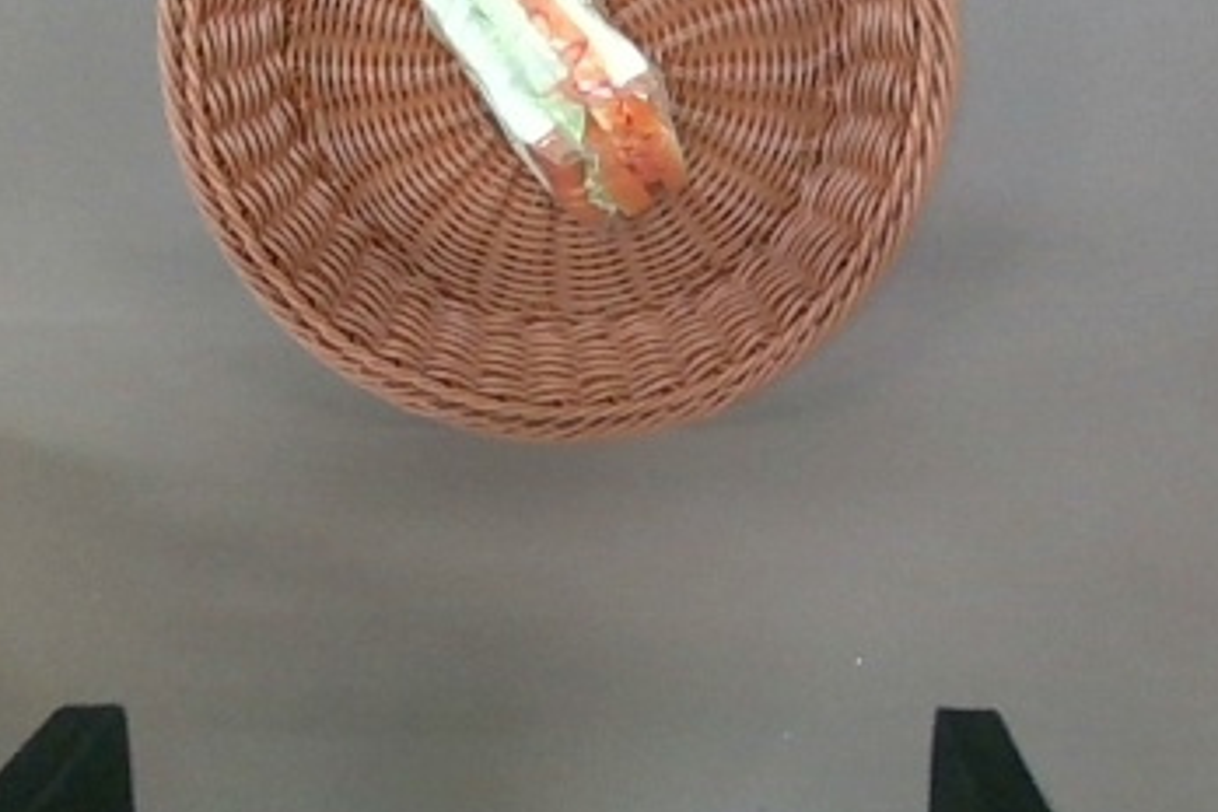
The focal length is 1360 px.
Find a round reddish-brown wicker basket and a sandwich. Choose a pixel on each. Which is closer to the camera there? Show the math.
Round reddish-brown wicker basket: at (288, 138), depth: about 54.2 cm
Sandwich: at (526, 33), depth: about 44.5 cm
Compare the depths: 44.5 < 54.2
Answer: sandwich
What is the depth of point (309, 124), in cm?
54.7
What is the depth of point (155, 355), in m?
0.59
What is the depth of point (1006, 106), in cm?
55.2
